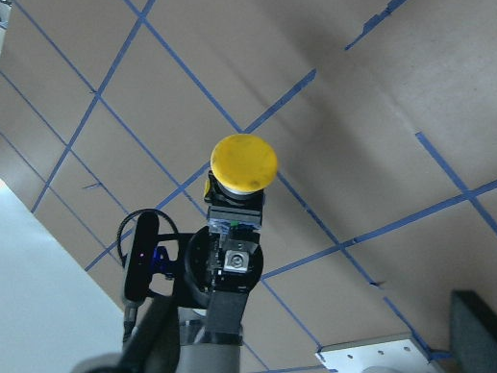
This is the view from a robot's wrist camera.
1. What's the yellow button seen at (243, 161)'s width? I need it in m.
0.071 m
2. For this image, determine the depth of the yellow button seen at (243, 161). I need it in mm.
465 mm
